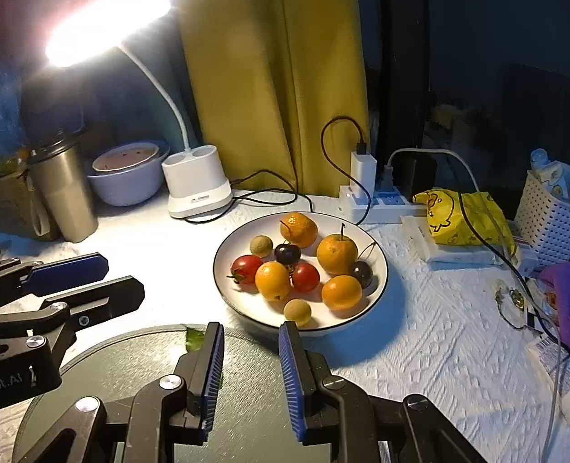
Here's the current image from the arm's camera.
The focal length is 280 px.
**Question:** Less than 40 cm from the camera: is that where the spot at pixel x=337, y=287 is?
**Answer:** yes

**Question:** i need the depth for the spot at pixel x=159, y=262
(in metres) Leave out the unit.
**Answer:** 0.317

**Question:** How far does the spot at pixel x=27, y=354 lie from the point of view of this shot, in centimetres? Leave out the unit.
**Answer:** 5.3

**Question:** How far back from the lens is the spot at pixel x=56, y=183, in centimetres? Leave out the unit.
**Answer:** 28.3

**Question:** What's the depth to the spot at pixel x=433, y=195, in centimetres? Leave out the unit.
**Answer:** 32.5

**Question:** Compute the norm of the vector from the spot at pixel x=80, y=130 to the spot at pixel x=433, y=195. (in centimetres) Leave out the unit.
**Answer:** 57.9

